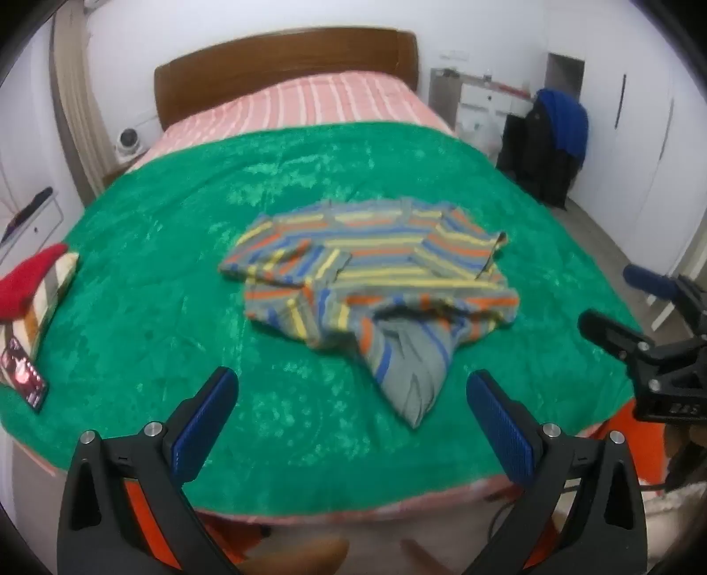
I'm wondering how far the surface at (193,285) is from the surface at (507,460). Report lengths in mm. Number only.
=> 418
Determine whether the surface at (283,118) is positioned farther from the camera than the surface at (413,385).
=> yes
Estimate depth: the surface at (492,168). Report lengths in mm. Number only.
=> 664
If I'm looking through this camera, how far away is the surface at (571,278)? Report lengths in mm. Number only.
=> 369
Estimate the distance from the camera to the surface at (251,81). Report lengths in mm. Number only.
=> 1244
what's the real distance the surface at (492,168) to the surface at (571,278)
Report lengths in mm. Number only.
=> 450
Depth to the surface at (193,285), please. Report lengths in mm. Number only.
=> 361
